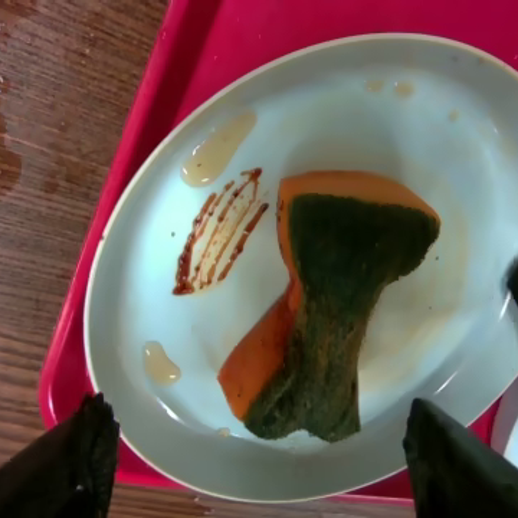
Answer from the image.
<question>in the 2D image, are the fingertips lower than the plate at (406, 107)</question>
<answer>Yes.</answer>
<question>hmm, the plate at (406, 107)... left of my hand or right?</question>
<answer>Easy: right.</answer>
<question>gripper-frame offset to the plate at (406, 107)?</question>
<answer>Shift 4.9 centimetres right, 5.0 centimetres up and 9.3 centimetres forward.</answer>
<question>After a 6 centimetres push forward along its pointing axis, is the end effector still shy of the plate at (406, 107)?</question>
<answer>yes</answer>
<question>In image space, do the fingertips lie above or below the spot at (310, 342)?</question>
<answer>The fingertips appear below the spot at (310, 342) in the image.</answer>
